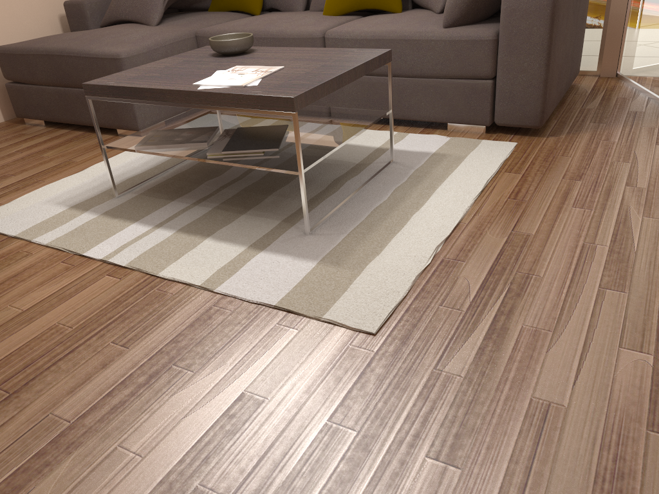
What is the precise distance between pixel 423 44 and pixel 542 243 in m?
1.50

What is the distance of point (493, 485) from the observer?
122 cm

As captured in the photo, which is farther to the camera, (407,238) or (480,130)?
(480,130)

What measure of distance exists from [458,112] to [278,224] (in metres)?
1.40

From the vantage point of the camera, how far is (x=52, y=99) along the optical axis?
12.7 feet

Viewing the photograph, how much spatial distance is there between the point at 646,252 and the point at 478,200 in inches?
27.3

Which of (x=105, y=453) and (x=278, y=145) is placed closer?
(x=105, y=453)

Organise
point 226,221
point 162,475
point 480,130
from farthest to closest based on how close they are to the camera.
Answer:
point 480,130 > point 226,221 > point 162,475

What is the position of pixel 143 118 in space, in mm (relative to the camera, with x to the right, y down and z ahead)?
(-1167, -807, 3587)

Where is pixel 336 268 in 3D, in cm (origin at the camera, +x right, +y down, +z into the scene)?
(3, 8, 204)

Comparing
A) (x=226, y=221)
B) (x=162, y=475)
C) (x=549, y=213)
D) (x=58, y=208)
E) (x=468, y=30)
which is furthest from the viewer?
(x=468, y=30)

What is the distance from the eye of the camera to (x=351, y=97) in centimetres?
347

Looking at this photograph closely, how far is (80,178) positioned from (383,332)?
2.12 metres

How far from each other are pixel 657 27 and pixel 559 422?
10.0 ft

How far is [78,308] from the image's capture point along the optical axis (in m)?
1.95

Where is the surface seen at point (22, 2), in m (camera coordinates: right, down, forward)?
(-2.29, -1.83, 4.26)

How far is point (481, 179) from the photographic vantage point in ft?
8.61

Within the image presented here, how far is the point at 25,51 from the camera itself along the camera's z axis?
377cm

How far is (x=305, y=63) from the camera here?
251cm

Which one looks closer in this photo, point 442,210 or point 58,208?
point 442,210

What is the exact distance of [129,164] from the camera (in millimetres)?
3182

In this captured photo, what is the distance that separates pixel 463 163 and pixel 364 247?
0.95 meters

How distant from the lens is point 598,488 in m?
1.19
